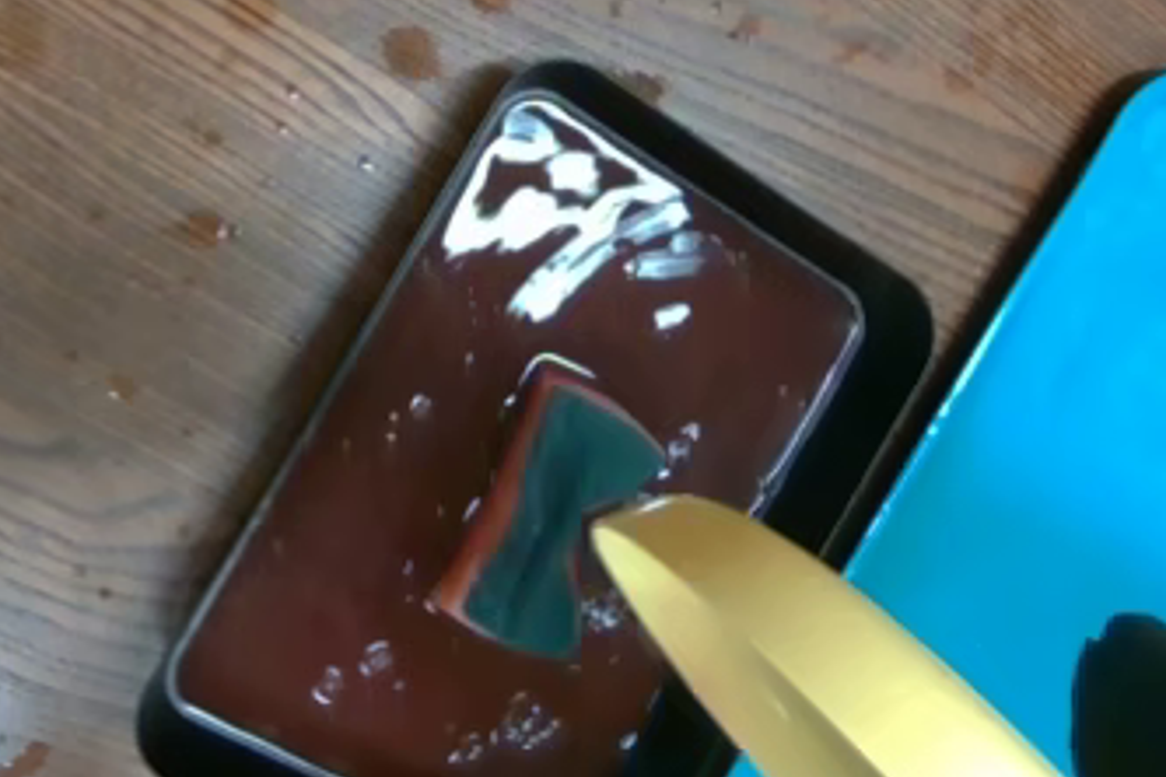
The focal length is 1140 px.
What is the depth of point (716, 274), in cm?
43.6
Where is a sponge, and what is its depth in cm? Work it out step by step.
Position in the image: (544, 519)
Edge pixels: (496, 643), (607, 398)
Size in pixels = sqrt((607 - 496)**2 + (643 - 398)**2) = 269 px
Real size ~ 9.6 cm
Depth = focal length * real size / size in pixels = 1140 * 9.6 / 269 = 40.7 cm
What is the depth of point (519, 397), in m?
0.420
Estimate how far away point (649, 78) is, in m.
0.430
